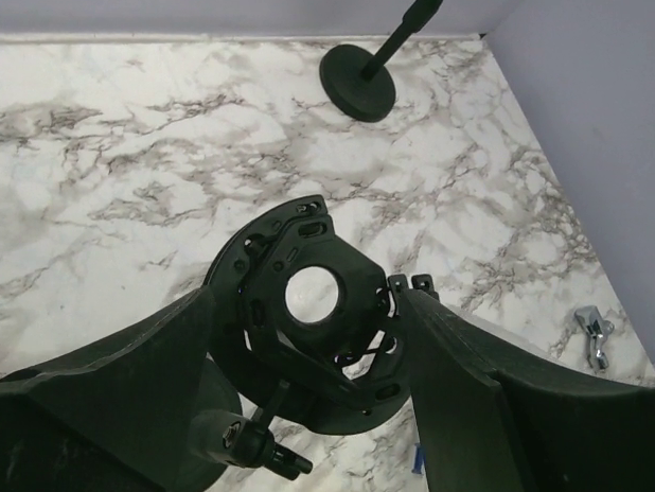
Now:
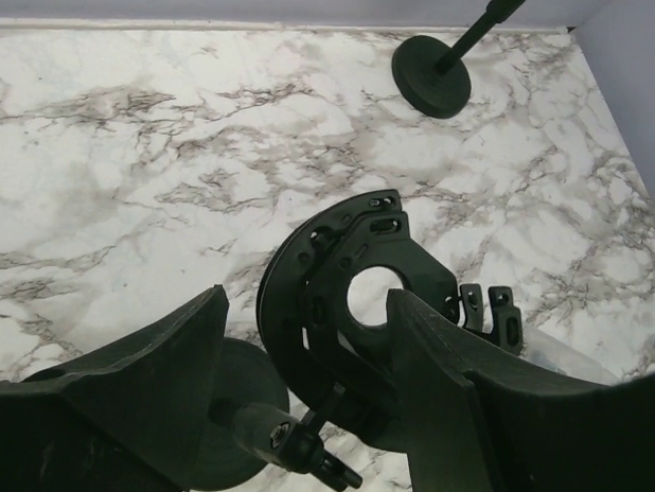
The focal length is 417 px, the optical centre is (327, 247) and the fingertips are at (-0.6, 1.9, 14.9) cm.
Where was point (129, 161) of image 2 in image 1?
[57, 180]
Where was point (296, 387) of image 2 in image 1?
[242, 388]
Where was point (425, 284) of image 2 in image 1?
[357, 279]
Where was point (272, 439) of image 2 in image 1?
[225, 439]
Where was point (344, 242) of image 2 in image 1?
[276, 247]
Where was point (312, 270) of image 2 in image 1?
[248, 276]
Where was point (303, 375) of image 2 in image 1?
[249, 376]
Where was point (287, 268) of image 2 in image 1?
[225, 276]
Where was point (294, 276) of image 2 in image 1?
[231, 283]
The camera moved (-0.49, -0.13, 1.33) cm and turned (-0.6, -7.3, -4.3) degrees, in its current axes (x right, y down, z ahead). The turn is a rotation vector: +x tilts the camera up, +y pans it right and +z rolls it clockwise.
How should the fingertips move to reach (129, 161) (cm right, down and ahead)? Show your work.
Match in image 1: (57, 180)
Lens distortion: small
With the camera's turn undone = (57, 180) rotated by (0.6, 7.3, 4.3) degrees = (132, 163)
Shift in x = 132 - 129 = 3 px, too small to triangulate
Depth: about 34.5 cm
Right of the camera = (x - centre x) * depth / focal length = (129 - 327) * 34.5 / 417 = -16.4 cm
Down from the camera = (y - centre y) * depth / focal length = (161 - 247) * 34.5 / 417 = -7.1 cm
Offset = (right, down, depth) - fingertips = (-16.4, -7.1, 34.5) - (-0.6, 1.9, 14.9) = (-15.8, -9.0, 19.6) cm
Would the fingertips close on that exact spot? no
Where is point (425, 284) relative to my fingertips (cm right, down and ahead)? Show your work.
Match in image 1: (357, 279)
Lens distortion: small
With the camera's turn undone = (357, 279) rotated by (0.6, 7.3, 4.3) degrees = (409, 279)
Shift in x = 409 - 425 = -16 px
Pixels from centre = 409 - 327 = 82 px
Depth = (focal length * move right - pixels from centre * move ahead) / shift = (417 * (-0.49) - 82 * 1.33) / (-16) = (-204.33 - 109.06) / (-16) = -313.39 / (-16) = 19.6 cm
Right of the camera = (x - centre x) * depth / focal length = (425 - 327) * 19.6 / 417 = 4.6 cm
Down from the camera = (y - centre y) * depth / focal length = (284 - 247) * 19.6 / 417 = 1.7 cm
Offset = (right, down, depth) - fingertips = (4.6, 1.7, 19.6) - (-0.6, 1.9, 14.9) = (5.2, -0.2, 4.7) cm
Would the fingertips close on that exact spot? no
